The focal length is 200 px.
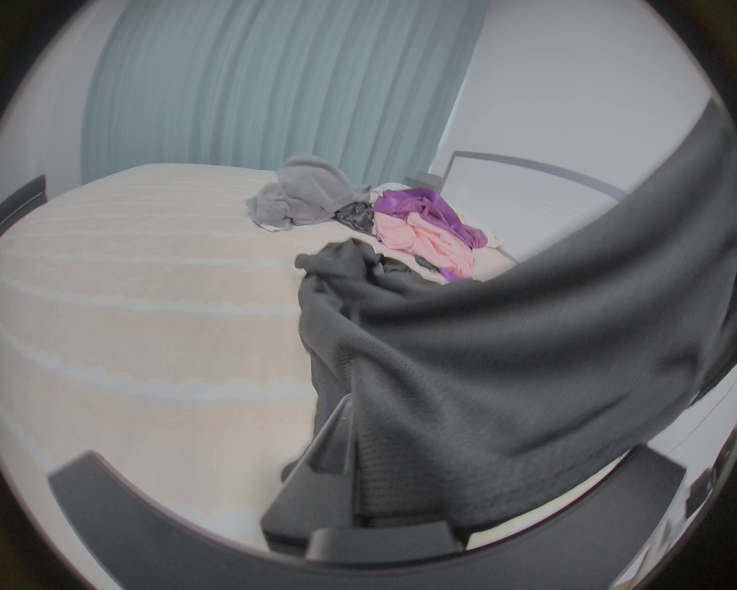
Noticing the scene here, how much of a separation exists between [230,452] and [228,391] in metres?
0.038

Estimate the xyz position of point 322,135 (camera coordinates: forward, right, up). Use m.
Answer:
(1.140, -0.317, 1.109)

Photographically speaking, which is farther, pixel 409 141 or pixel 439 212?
pixel 409 141

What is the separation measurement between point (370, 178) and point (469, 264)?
138.4cm

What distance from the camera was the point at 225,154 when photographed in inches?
40.91

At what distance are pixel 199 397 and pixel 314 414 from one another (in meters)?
0.073

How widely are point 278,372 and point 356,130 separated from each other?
160.3 centimetres

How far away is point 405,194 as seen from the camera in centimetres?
40.7

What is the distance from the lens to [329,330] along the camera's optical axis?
0.392ft

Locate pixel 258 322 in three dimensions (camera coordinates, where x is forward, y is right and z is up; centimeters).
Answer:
(15.2, -9.1, -2.2)

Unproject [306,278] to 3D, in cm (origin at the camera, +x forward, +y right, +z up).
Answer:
(18.4, -5.8, 1.6)

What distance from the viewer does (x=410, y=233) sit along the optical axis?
1.250 feet

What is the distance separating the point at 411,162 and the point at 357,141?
477mm

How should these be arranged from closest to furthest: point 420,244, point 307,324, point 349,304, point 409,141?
point 307,324 < point 349,304 < point 420,244 < point 409,141

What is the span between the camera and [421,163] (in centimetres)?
143.1

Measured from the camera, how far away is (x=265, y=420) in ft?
0.317

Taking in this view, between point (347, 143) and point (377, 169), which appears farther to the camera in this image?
point (377, 169)

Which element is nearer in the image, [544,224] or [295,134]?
[544,224]

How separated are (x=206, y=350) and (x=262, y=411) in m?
0.062

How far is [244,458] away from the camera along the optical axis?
0.075 metres

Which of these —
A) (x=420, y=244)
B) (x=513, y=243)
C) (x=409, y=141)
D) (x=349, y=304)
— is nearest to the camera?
(x=349, y=304)

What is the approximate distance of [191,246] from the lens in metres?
0.197

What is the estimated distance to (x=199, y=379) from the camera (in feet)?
0.322
